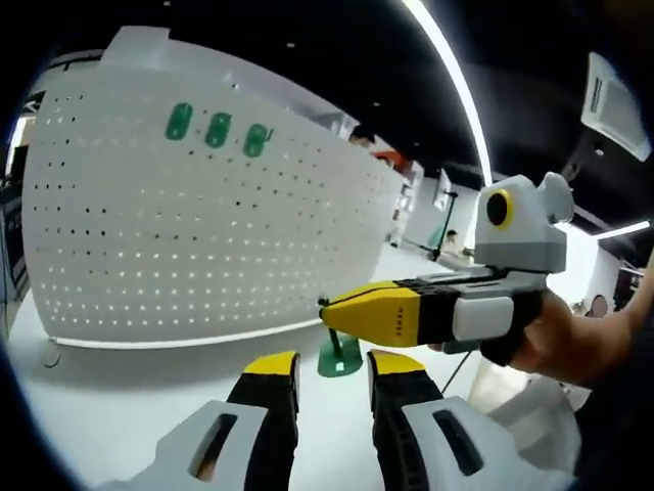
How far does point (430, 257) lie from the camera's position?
207.6 cm

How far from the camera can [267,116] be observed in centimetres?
23.6

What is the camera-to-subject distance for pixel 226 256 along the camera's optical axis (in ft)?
0.906

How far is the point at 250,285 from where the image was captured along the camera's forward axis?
0.321m

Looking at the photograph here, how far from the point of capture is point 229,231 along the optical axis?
0.267 metres

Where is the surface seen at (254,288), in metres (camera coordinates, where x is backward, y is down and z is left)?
(-0.329, 0.062, 0.120)

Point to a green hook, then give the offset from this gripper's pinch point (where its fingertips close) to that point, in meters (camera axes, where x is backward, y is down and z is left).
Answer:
[338,355], offset (0.009, 0.010, -0.007)

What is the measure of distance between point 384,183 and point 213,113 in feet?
1.195

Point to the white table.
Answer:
(122, 410)

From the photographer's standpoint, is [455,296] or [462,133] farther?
[462,133]

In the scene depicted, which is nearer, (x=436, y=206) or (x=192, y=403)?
(x=192, y=403)

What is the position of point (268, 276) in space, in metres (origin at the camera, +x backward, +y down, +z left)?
(-0.337, 0.042, 0.099)

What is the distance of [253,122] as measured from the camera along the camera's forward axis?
8.99 inches

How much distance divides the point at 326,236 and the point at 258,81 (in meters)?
2.920

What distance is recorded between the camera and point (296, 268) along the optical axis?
372mm

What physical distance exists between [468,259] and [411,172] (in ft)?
8.206

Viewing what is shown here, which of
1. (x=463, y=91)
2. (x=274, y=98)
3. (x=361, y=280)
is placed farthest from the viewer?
(x=274, y=98)

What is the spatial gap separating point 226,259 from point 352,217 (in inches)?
9.64

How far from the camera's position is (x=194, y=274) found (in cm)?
25.1

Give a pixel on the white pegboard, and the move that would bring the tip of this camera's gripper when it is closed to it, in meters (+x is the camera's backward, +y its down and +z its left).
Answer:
(205, 235), offset (-0.122, -0.069, 0.157)
